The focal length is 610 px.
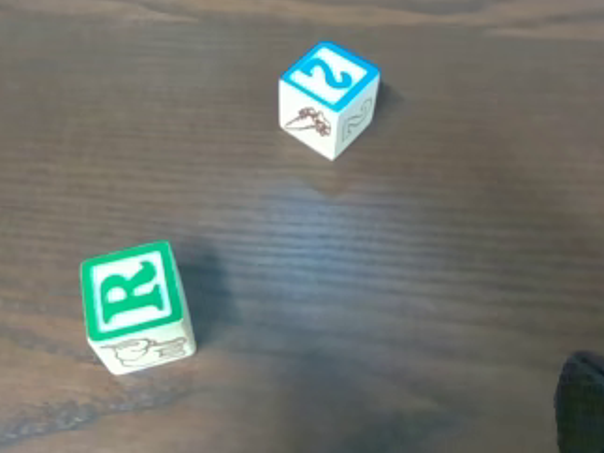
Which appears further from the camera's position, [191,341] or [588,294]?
[588,294]

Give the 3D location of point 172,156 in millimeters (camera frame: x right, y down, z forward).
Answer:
(-55, -30, 254)

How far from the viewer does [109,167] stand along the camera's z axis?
0.821 ft

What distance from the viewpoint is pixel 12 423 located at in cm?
19.6

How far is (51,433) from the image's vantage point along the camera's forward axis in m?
0.196

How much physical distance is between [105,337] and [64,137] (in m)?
0.114

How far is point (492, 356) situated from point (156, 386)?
114 mm

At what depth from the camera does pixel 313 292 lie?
0.733 feet

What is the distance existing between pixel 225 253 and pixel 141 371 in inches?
2.07

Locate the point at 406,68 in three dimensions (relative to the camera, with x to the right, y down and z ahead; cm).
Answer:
(4.8, -7.4, 28.3)

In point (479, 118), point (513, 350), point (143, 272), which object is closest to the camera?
point (143, 272)

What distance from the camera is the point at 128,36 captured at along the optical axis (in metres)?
0.291

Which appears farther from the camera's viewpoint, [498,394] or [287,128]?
[287,128]

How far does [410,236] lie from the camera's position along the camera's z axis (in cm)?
23.7

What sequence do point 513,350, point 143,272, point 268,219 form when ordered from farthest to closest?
point 268,219 > point 513,350 > point 143,272

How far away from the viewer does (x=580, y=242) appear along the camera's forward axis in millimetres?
237

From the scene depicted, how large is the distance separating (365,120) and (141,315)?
0.125 metres

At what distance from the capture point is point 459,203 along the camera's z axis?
0.803ft

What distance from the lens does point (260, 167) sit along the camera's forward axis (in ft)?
0.827

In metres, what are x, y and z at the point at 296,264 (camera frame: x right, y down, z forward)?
(-0.003, 0.014, 0.229)

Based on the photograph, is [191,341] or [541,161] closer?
[191,341]

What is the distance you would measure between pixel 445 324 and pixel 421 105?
0.334ft

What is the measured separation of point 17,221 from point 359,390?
147mm
